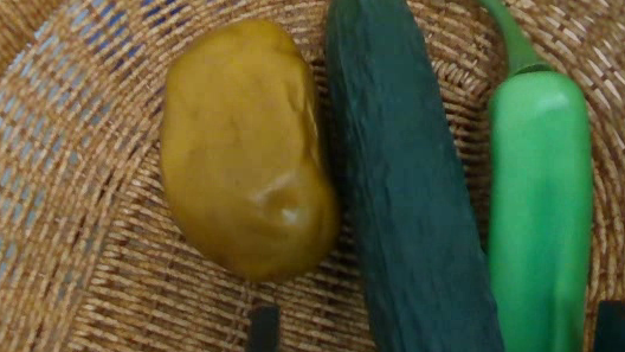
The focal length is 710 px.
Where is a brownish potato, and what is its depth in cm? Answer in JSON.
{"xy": [249, 148], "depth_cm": 23.7}
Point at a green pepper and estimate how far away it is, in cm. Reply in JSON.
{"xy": [542, 232], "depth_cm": 22.4}
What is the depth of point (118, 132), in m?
0.286
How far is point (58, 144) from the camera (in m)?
0.279
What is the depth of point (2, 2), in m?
0.261
